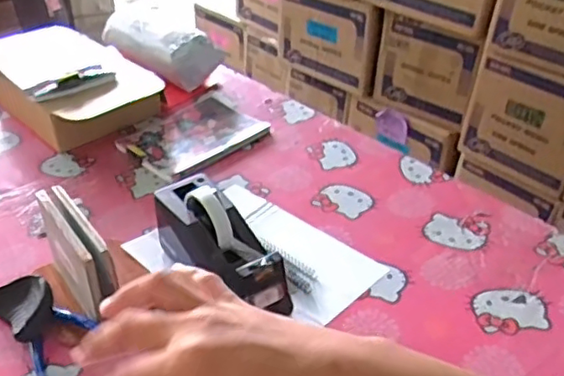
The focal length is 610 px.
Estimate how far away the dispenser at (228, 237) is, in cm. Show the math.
Edges: (164, 186), (284, 315)
Real span ≈ 21.2 cm
Apparent span = √((284 − 164)² + (315 − 186)²) = 176 px
Depth = focal length × real span / apparent span = 610 × 21.2 / 176 = 73.5 cm
